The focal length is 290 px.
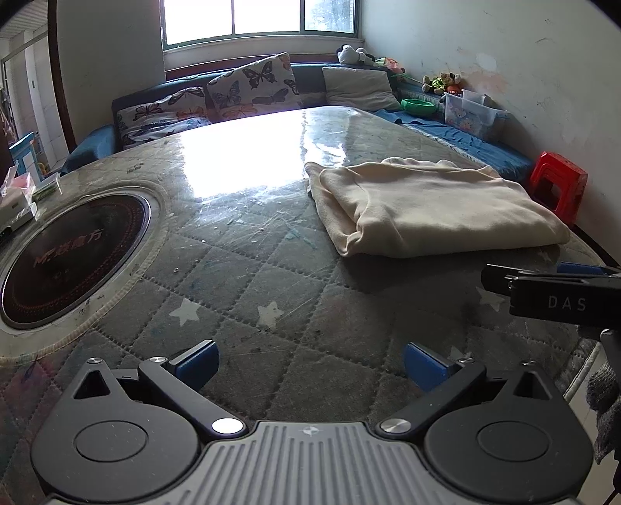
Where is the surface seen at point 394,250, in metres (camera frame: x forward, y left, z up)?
(0.201, -0.059, 0.016)

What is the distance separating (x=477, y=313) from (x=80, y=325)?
29.8 centimetres

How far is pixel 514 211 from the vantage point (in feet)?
0.765

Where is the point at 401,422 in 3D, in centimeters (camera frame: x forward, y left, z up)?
(6.3, -2.2, -3.7)

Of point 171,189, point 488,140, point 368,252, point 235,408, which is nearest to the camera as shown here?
point 235,408

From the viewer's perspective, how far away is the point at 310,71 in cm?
179.0

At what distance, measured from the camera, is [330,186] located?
257 millimetres

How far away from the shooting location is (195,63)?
188.0 cm

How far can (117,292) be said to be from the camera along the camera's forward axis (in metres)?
0.192

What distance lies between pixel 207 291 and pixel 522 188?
37.5 centimetres

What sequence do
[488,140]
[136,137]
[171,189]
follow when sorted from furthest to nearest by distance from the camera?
1. [488,140]
2. [136,137]
3. [171,189]

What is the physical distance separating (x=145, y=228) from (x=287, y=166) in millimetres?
190

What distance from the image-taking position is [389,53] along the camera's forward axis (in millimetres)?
2164

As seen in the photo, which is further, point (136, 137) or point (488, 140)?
point (488, 140)

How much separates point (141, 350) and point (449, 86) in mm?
2460

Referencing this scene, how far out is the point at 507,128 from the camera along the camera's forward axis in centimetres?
150.8

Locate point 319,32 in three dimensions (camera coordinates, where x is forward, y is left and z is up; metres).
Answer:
(2.215, -0.079, 2.509)

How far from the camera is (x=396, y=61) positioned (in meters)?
2.136

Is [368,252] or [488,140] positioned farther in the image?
[488,140]

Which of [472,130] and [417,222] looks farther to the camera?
[472,130]

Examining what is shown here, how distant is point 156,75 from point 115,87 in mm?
315

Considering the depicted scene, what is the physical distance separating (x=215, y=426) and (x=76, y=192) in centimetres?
50.0

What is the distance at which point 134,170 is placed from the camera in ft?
1.248
